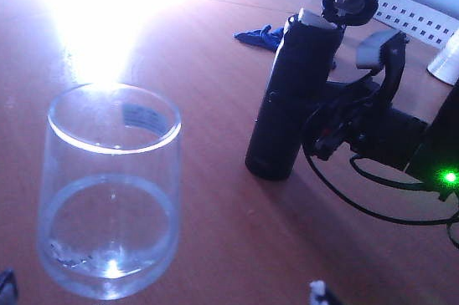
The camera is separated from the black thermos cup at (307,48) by 385 mm.
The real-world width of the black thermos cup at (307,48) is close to 58 mm.
